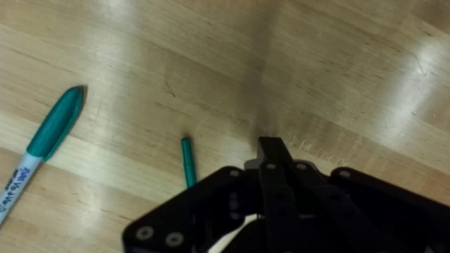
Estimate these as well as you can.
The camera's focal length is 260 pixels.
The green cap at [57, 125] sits 6.4 inches from the camera.
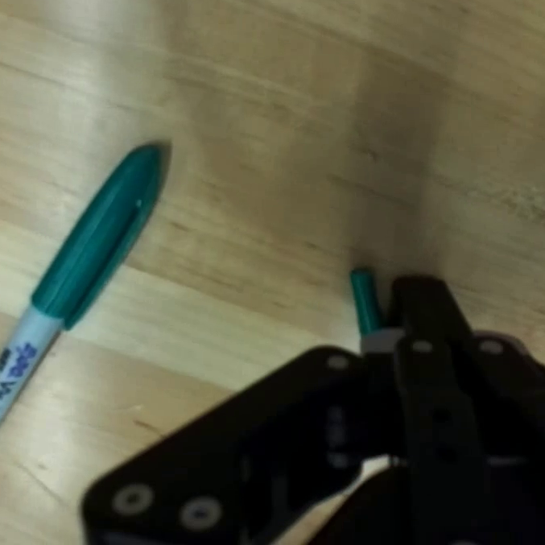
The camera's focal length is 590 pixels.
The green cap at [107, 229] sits 6.1 inches from the camera.
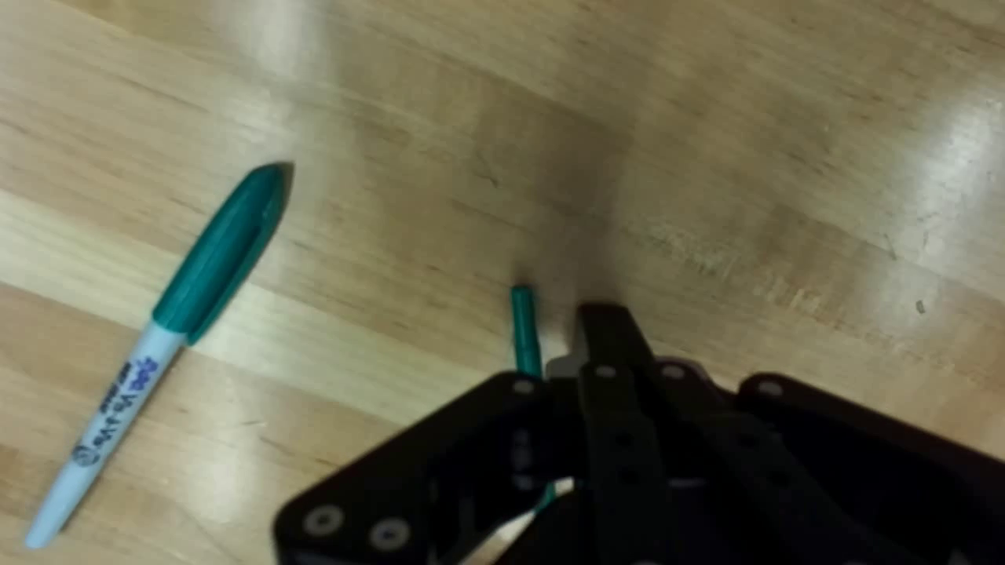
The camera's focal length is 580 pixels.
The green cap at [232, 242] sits 6.0 inches from the camera.
